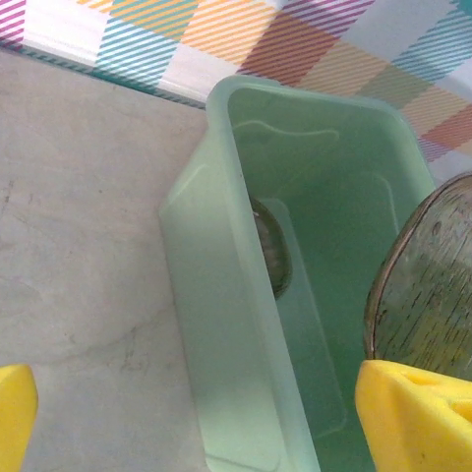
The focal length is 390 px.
(1) How far does the hand need to go straight ahead to be even with the mint-green plastic bin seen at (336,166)?
Solution: 0.391 m forward.
(2) how much to nudge the hand left or right for the mint-green plastic bin
Solution: Should be 0.177 m to the right.
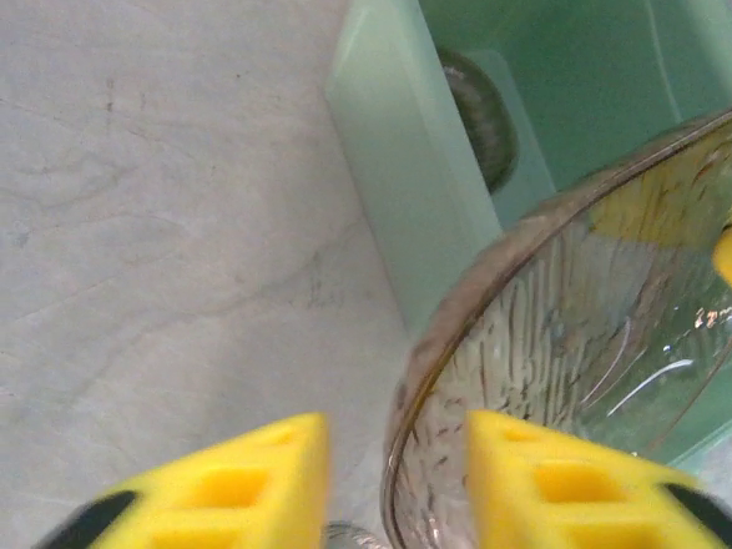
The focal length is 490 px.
(3) How far does the hand need to go straight ahead to be even with the mint-green plastic bin seen at (607,46)?
Solution: 0.363 m forward.
(4) how much to nudge the hand left or right for the mint-green plastic bin seen at (607,46)
Solution: Should be 0.177 m to the right.
